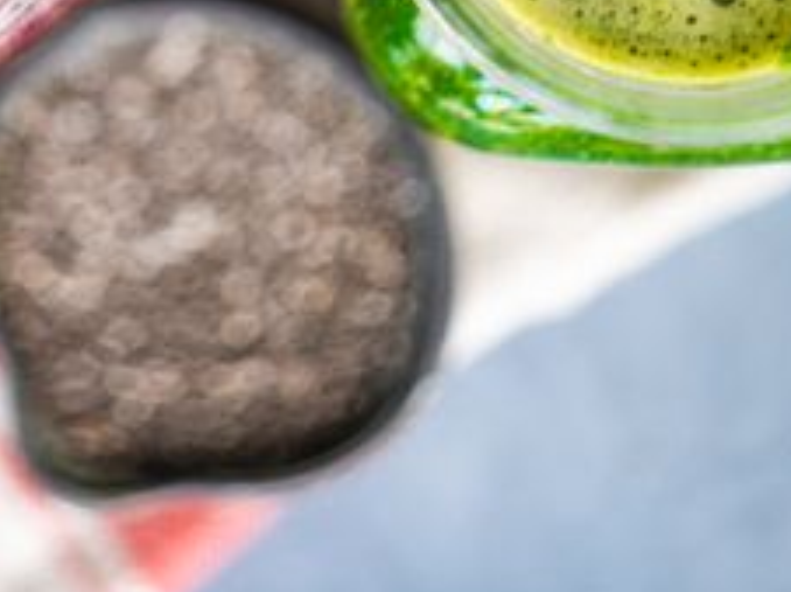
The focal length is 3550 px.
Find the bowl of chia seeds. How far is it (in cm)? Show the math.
Location: (201, 246)
Edges: (106, 8), (288, 474)
Span in pixels = √((288 - 106)² + (474 - 8)²) = 500 px
Physical span ≈ 7.1 cm
Distance = focal length × physical span / span in pixels = 3550 × 7.1 / 500 = 50.4 cm
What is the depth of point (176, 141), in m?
0.509
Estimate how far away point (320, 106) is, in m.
0.501
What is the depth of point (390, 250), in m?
0.500
